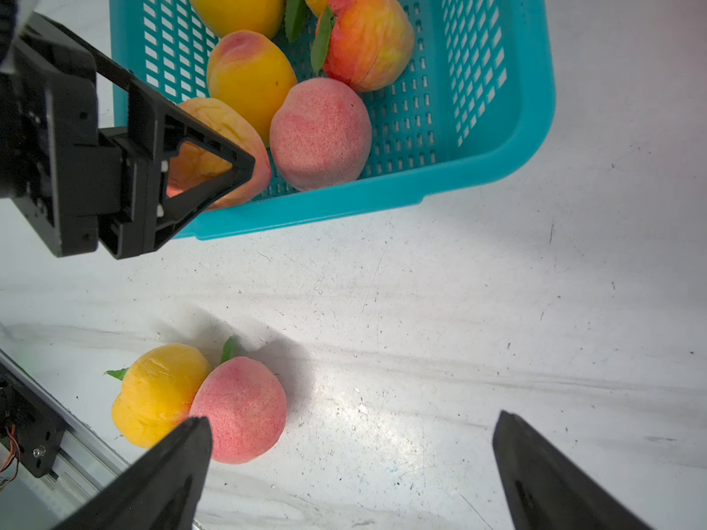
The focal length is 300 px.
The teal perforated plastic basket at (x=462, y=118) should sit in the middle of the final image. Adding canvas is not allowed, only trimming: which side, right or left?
Left.
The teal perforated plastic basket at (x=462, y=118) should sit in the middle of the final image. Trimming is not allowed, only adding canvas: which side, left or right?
Right.
